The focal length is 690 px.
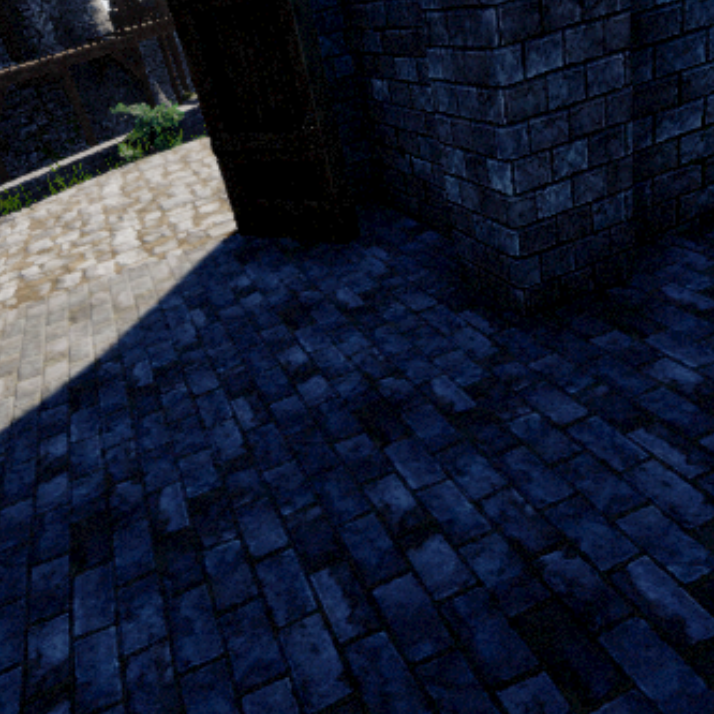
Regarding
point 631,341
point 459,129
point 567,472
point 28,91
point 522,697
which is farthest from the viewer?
point 28,91

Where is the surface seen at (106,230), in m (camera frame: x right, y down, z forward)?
(-2.96, -1.48, 7.87)

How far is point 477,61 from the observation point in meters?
3.54

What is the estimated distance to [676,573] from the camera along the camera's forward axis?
241 cm

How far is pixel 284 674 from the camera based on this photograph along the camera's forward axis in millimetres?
2360

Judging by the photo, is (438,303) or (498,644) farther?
(438,303)

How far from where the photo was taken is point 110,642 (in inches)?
103

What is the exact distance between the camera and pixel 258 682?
235cm

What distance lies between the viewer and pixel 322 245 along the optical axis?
5.85 m

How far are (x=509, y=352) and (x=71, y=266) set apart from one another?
4.98 metres

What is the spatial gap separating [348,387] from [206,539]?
122 centimetres

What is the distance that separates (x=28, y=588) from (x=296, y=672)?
4.53 ft

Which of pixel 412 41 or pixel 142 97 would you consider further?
pixel 142 97

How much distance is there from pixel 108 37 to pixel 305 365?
28347 millimetres

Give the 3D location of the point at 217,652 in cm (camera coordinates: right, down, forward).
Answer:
(-52, 108, 249)

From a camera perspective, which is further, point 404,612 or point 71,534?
point 71,534

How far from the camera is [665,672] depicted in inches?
83.6

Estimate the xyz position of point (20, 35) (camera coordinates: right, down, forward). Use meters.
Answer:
(-12.86, -12.23, 25.33)

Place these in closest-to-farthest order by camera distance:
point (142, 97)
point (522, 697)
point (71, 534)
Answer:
point (522, 697) < point (71, 534) < point (142, 97)

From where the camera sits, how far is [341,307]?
4.73 meters

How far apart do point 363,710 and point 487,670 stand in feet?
1.37

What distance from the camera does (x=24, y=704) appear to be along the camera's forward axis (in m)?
2.45

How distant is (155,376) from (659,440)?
2.99m
